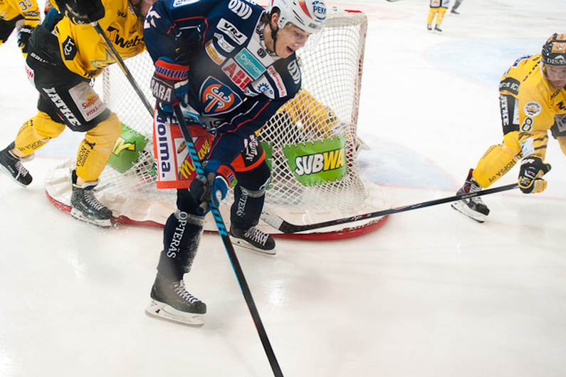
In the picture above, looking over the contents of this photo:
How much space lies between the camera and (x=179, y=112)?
6.63 feet

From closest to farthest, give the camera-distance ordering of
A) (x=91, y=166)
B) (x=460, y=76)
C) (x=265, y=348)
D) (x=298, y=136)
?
(x=265, y=348)
(x=91, y=166)
(x=298, y=136)
(x=460, y=76)

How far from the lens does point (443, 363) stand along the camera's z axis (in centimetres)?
204

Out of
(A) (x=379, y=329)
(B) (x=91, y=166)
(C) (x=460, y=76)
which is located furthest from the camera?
(C) (x=460, y=76)

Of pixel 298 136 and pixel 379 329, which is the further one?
pixel 298 136

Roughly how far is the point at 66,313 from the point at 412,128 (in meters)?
3.34

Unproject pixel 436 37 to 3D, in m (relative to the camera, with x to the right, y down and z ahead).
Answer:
(2.58, -2.56, 9.00)

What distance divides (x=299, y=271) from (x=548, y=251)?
137cm

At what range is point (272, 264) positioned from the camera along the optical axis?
2562 millimetres

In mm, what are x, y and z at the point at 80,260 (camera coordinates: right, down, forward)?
(-956, 339, 2421)

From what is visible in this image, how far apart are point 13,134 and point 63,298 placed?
2.24 m

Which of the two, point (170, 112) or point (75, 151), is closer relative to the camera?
point (170, 112)

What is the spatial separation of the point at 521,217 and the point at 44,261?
2.67 m

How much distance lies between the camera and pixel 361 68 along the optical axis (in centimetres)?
311

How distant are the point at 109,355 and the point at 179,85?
1029 mm

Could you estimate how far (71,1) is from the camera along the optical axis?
2.14 m

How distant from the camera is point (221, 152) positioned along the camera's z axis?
1.90 m

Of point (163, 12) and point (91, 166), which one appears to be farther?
point (91, 166)

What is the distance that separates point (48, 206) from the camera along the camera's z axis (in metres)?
2.86

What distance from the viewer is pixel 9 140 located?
375 cm

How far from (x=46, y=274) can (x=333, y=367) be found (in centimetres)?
131

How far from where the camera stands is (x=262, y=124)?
2000 mm

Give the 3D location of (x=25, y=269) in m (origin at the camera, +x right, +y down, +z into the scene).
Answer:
(-1.17, 0.37, 2.32)
